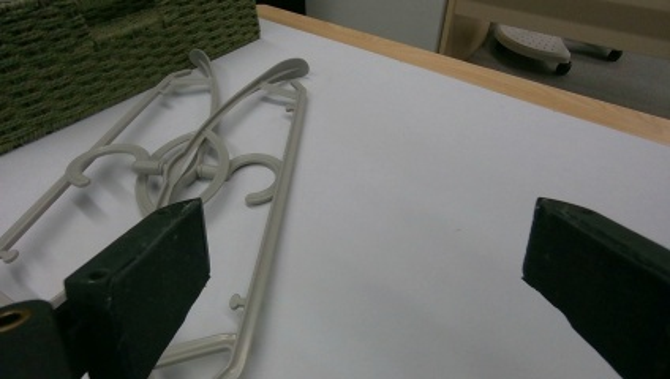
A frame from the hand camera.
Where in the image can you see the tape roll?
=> not found
How far away does the white tabletop located at x=411, y=182 sit from the point where this was shot in millimetres?
=> 308 mm
